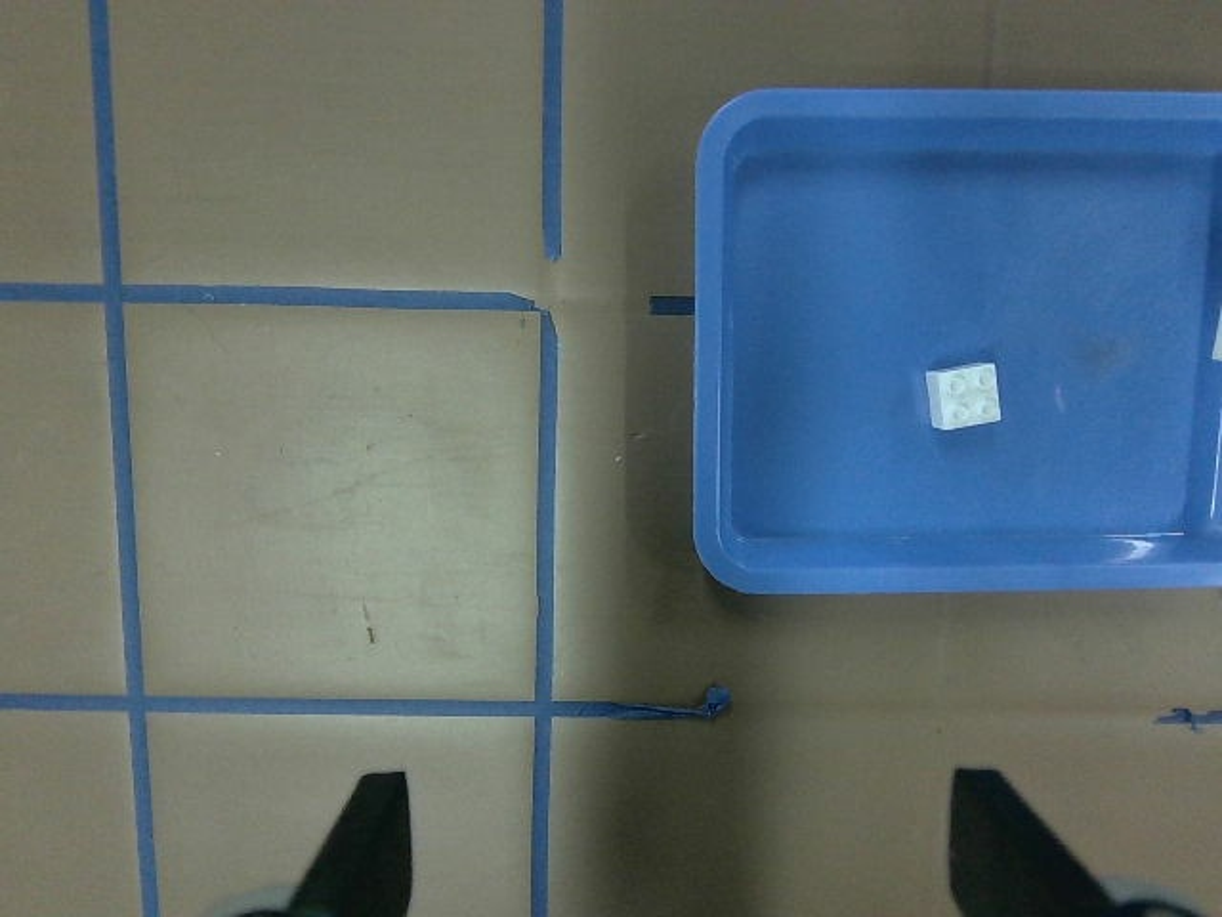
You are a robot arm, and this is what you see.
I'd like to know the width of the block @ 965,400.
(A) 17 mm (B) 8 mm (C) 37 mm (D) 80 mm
C
